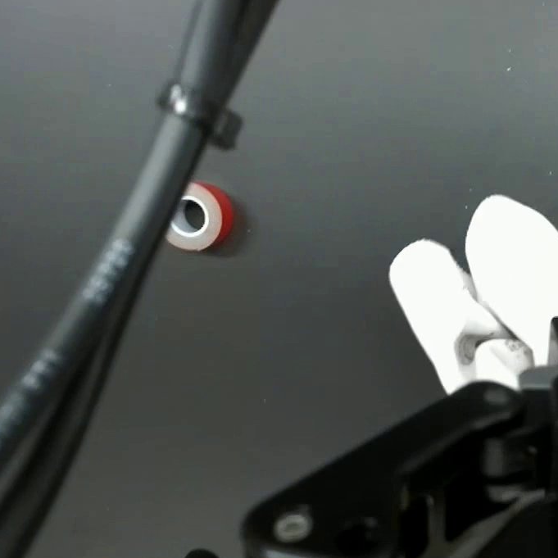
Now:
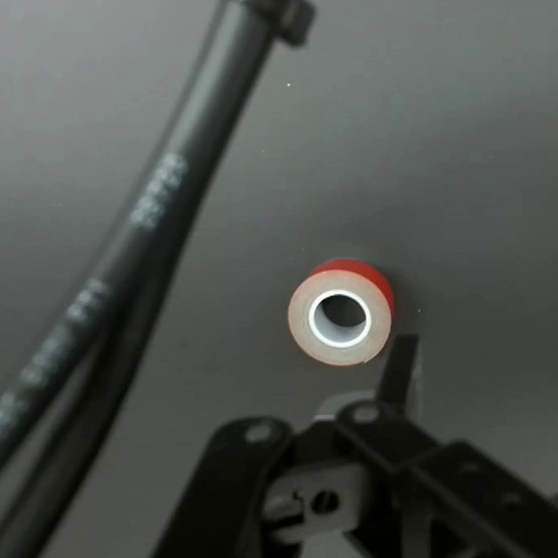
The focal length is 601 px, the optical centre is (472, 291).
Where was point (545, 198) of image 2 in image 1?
[346, 177]
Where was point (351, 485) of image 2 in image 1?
on the gripper
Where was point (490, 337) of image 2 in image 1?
[293, 262]
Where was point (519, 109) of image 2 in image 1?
[339, 115]
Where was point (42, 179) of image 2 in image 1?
[22, 80]
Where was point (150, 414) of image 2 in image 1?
[47, 256]
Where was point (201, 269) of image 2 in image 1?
[109, 164]
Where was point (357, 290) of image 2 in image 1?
[204, 200]
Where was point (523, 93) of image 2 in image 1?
[343, 106]
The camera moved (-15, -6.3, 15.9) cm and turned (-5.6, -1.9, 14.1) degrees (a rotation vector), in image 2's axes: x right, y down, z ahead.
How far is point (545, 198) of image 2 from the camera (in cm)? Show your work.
In image 1: (346, 177)
Lens distortion: small
Without the rotation = (346, 177) rotated by (5.6, 1.9, -14.1) degrees = (333, 149)
Shift in x = 333 − 545 = -212 px
Pixels from centre = 333 − 472 = -139 px
Depth = (focal length × move right − pixels from centre × move ahead) / shift = (601 × (-15) − (-139) × 15.9) / (-212) = (-9015 − (-2210.1)) / (-212) = -6804.9 / (-212) = 32.1 cm
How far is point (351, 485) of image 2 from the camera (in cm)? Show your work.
In image 1: it moves with the camera, so can't triangulate
Depth by eye ≈ 11.4 cm
